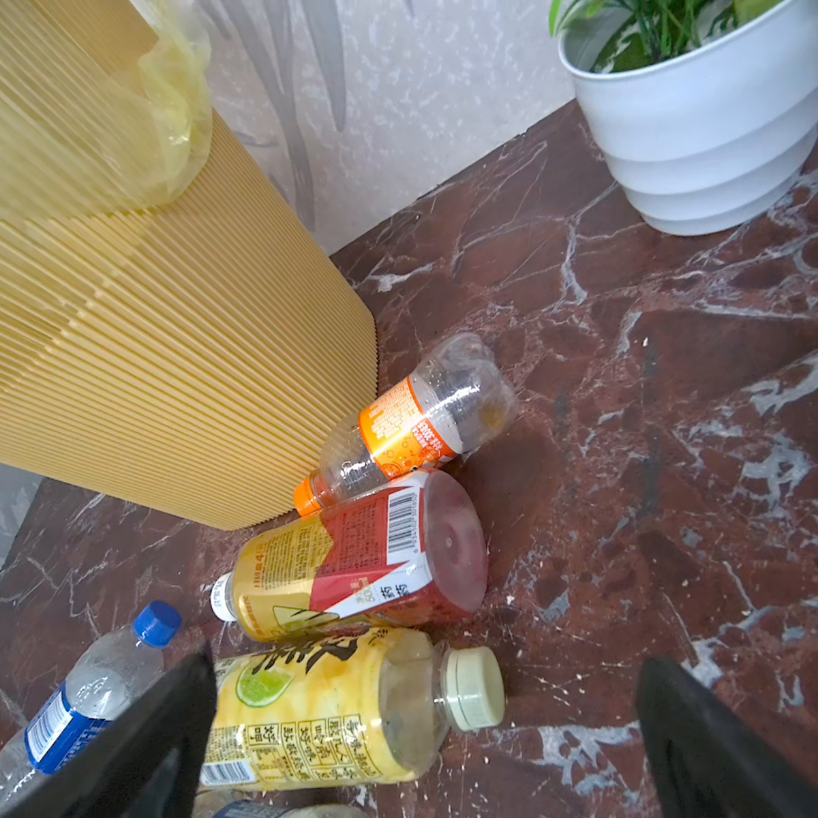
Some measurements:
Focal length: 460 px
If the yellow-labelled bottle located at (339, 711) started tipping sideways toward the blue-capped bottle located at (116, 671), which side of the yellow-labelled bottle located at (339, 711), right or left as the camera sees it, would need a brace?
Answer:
left
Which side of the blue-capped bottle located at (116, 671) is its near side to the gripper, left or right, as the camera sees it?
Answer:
right
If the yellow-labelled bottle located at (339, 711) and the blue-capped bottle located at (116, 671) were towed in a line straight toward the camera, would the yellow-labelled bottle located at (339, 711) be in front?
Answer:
yes
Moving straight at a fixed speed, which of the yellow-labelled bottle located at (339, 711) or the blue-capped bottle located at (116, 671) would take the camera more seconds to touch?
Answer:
the blue-capped bottle
